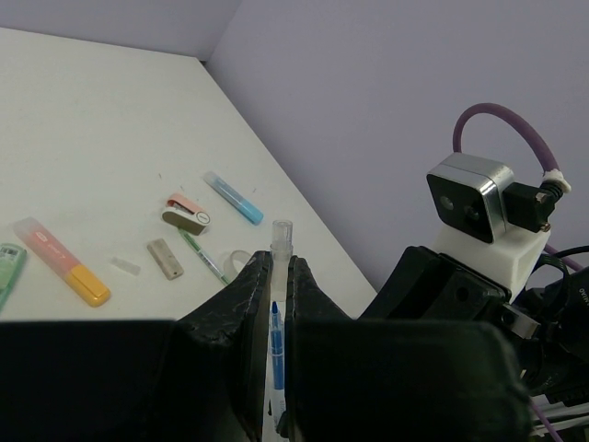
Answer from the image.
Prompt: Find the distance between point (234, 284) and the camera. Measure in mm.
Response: Roughly 110 mm

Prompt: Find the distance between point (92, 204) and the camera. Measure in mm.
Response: Roughly 443 mm

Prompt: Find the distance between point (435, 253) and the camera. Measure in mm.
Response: Roughly 213 mm

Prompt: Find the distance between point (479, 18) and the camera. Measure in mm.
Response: Roughly 554 mm

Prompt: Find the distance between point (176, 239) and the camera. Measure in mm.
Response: Roughly 492 mm

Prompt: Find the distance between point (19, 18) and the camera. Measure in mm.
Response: Roughly 518 mm

